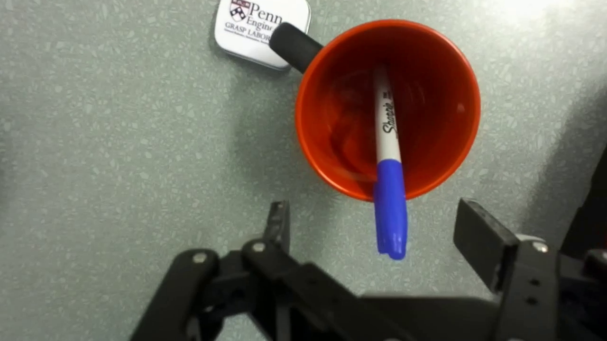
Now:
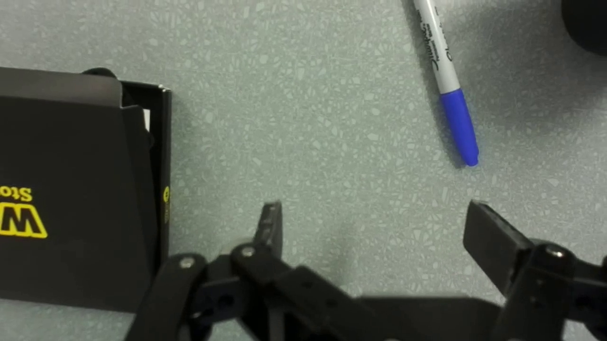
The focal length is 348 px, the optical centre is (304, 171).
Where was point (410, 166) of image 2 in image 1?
[173, 206]
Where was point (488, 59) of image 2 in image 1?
[244, 134]
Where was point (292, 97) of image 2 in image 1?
[79, 125]
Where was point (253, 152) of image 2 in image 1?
[41, 164]
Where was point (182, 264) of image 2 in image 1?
on the gripper
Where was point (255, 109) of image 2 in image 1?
[46, 128]
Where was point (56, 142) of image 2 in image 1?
out of view
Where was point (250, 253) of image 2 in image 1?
on the gripper
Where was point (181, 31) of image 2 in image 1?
out of view
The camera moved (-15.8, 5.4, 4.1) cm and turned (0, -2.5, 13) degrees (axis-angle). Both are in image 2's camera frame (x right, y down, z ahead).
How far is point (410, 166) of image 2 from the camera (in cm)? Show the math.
Same point in image 1: (173, 206)
Lens distortion: small
Without the rotation = (173, 206) rotated by (0, 2.5, -13) degrees = (201, 232)
Disparity in x = 201 - 410 = -209 px
Pixels from centre = 201 - 304 = -103 px
Depth = (focal length * move right - pixels from centre * move ahead) / disparity = (348 * (-15.8) - (-103) * 4.1) / (-209) = (-5498.4 - (-422.3)) / (-209) = -5076.1 / (-209) = 24.3 cm
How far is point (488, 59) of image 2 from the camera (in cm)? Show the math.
Same point in image 1: (244, 134)
Lens distortion: small
Without the rotation = (244, 134) rotated by (0, 2.5, -13) degrees = (253, 147)
Disparity in x = 253 - 488 = -235 px
Pixels from centre = 253 - 304 = -51 px
Depth = (focal length * move right - pixels from centre * move ahead) / disparity = (348 * (-15.8) - (-51) * 4.1) / (-235) = (-5498.4 - (-209.1)) / (-235) = -5289.3 / (-235) = 22.5 cm
